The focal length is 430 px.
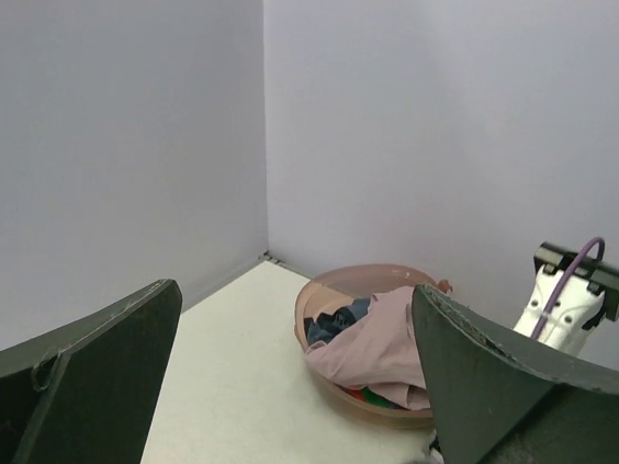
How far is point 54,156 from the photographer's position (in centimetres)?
72.5

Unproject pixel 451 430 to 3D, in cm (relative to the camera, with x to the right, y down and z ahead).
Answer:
(3.5, 5.0, 10.6)

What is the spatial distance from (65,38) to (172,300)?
28.22 inches

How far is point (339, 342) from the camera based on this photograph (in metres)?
0.732

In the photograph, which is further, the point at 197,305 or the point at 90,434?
the point at 197,305

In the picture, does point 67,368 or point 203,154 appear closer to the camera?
point 67,368

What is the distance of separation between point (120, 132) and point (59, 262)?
267 mm

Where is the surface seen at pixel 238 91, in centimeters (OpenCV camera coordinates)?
(-16.6, -32.8, 101.5)

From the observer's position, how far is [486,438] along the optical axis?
85mm

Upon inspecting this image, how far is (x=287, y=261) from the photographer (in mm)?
1282

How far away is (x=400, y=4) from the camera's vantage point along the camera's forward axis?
82.9 cm

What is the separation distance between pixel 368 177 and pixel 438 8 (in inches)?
14.57

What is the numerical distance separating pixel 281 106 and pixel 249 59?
0.135 m

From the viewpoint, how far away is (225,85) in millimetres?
974

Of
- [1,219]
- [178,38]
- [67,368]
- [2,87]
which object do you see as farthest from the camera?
[178,38]

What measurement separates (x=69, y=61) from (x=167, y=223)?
14.90 inches

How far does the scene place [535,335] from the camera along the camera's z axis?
1.479 ft

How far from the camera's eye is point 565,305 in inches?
17.72

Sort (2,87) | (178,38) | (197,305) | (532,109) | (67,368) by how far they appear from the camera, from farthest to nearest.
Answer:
(197,305) > (178,38) > (532,109) > (2,87) > (67,368)

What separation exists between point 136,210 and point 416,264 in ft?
2.090

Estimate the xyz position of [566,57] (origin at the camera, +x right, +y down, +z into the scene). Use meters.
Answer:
(0.422, -0.286, 0.708)

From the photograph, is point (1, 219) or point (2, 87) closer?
point (2, 87)

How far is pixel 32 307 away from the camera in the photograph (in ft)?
2.547
